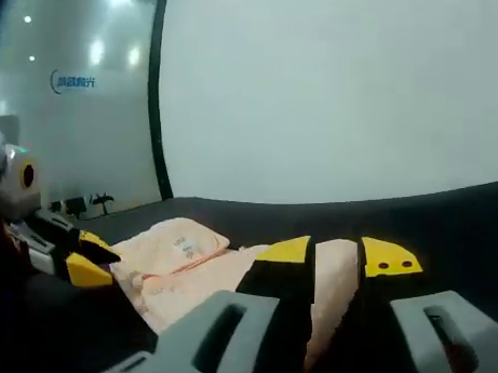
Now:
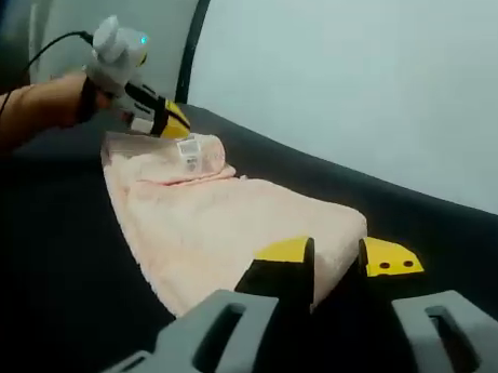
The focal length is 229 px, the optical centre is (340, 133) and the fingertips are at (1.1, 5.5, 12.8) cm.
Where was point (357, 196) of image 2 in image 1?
[358, 227]
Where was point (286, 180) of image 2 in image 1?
[284, 236]
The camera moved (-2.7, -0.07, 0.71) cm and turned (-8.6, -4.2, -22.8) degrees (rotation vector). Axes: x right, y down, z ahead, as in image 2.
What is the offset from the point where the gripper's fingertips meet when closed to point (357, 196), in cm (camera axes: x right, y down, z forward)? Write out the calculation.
Same point in image 1: (358, 227)
Lens distortion: too large to triangulate
Depth by eye: about 33.5 cm
Right of the camera: about 2.5 cm
Down from the camera: about 9.4 cm
From the fingertips = (right, down, depth) - fingertips = (2.5, 9.4, 33.5) - (1.1, 5.5, 12.8) = (1.4, 3.9, 20.7) cm
Would the fingertips close on that exact spot? no
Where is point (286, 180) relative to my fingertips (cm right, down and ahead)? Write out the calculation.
Same point in image 1: (284, 236)
Lens distortion: too large to triangulate
Depth by eye: about 33.4 cm
Right of the camera: about -8.1 cm
Down from the camera: about 7.0 cm
From the fingertips = (right, down, depth) - fingertips = (-8.1, 7.0, 33.4) - (1.1, 5.5, 12.8) = (-9.2, 1.5, 20.6) cm
Would the fingertips close on that exact spot? no
